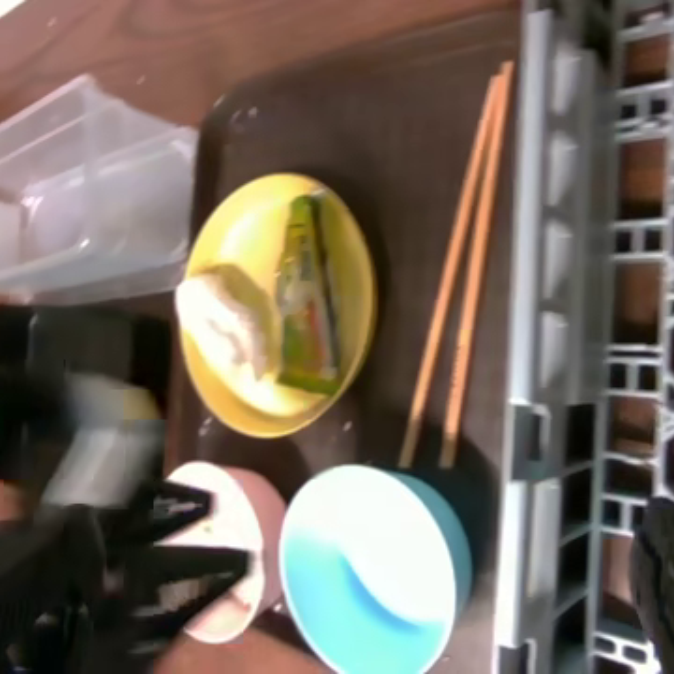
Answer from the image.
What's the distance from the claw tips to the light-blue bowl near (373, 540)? 0.304 meters away.
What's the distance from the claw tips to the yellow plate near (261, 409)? 0.364 meters away.
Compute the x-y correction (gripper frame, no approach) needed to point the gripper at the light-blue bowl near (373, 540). It's 0.008 meters to the right and 0.206 meters down in the gripper's frame.
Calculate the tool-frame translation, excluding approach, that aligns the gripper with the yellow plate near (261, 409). The alignment correction needed for the yellow plate near (261, 409) in the gripper's frame is 0.074 meters to the left and 0.167 meters down.
